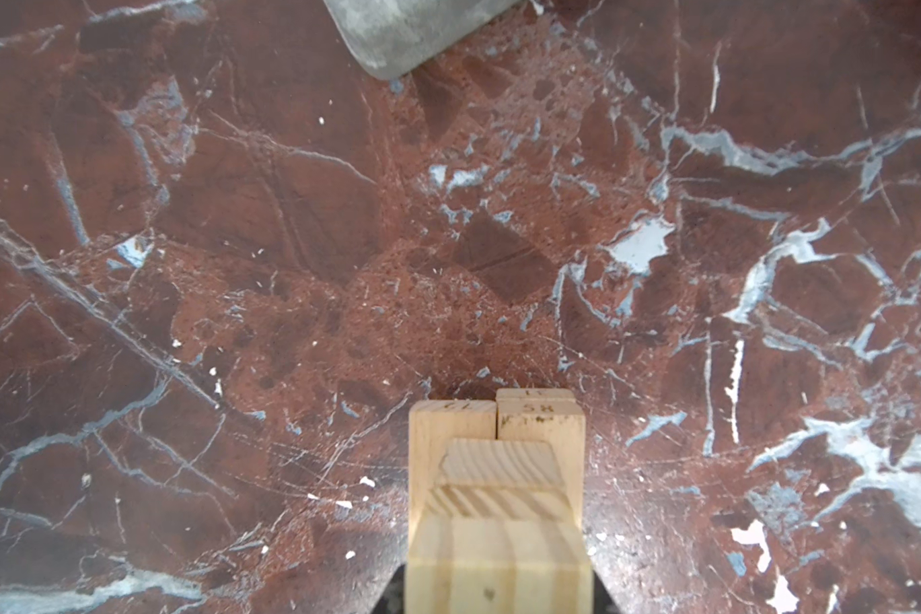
Measured only along the gripper's pointing direction, how far away from the fingertips is the pale rectangular wood block near [440, 419]?
A. 1.7 inches
B. 0.5 inches
C. 0.9 inches
-> A
what in-plane offset gets the end effector aligned with the pale rectangular wood block near [440, 419] in the wrist cam view
[inches]
-> left 0.5 inches and up 0.3 inches
